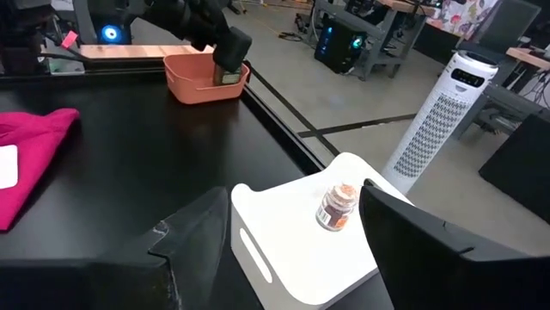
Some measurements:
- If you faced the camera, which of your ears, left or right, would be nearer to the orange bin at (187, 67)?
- Right.
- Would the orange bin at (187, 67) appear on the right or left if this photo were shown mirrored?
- Right.
